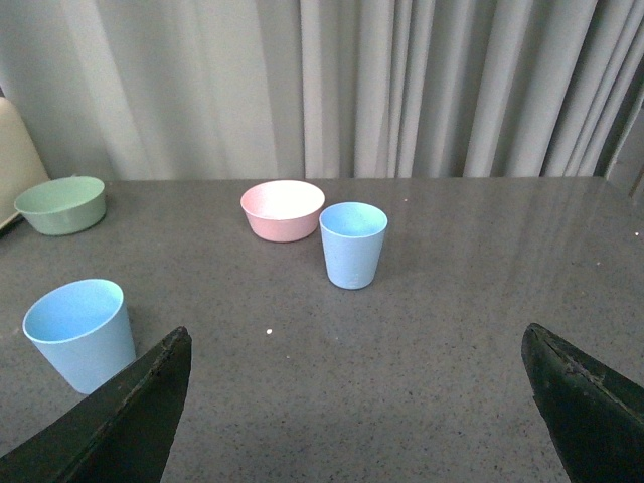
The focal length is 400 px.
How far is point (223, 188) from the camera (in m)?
0.714
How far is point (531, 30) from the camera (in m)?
0.618
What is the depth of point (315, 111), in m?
0.669
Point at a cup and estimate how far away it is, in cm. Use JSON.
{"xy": [352, 225], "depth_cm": 49.6}
